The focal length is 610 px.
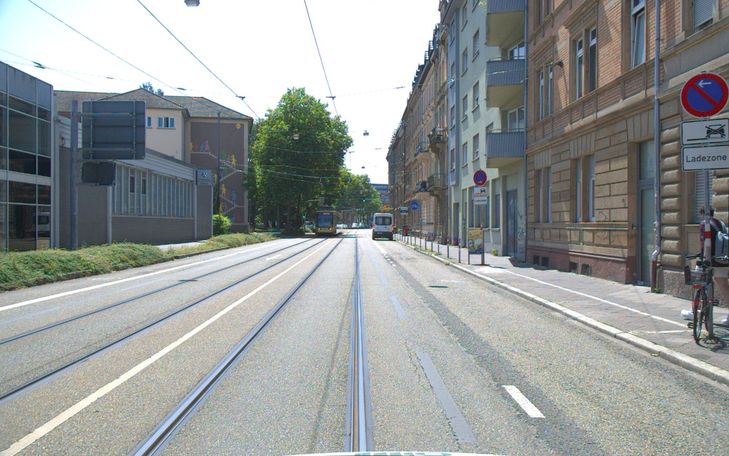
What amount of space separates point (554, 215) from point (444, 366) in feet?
50.1

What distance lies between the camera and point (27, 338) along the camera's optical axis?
7.98 m

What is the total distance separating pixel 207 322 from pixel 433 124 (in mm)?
44398

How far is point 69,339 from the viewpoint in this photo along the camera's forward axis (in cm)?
814

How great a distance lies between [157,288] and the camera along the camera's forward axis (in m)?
14.4

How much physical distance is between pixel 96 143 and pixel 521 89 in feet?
63.8

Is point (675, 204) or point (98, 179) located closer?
point (675, 204)

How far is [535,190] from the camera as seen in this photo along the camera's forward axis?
75.8 feet

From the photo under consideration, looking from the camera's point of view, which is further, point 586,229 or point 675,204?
point 586,229

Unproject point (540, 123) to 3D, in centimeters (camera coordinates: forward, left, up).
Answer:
(2211, -614, 347)

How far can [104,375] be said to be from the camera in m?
6.06

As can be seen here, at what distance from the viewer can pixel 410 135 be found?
7321 cm

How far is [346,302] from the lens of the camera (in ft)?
39.9

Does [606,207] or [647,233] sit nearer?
[647,233]

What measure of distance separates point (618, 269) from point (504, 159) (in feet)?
34.5

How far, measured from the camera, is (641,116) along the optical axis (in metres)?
14.5

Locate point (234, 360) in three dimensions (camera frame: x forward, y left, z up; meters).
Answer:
(7.05, 1.56, -1.49)

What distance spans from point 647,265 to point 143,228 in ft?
103

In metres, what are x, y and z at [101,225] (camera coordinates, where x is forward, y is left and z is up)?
(32.02, 14.06, -0.04)

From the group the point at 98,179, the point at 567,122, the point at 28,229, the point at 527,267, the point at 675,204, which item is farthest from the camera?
the point at 98,179

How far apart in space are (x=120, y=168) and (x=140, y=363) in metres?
30.9

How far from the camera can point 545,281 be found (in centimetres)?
1647

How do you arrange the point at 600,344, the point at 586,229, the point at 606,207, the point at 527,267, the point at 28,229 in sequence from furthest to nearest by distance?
the point at 28,229 → the point at 527,267 → the point at 586,229 → the point at 606,207 → the point at 600,344
